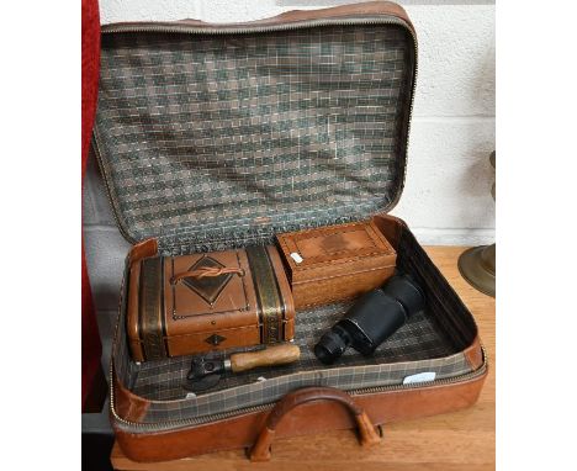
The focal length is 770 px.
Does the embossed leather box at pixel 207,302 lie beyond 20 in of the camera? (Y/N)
Y

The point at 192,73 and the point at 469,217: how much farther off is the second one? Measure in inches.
approximately 9.9 in

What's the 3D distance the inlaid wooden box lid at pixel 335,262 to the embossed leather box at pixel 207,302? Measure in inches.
approximately 7.7 in

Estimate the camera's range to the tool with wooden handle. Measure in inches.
approximately 40.3 in

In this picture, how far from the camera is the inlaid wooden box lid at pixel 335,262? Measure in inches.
approximately 43.6 in

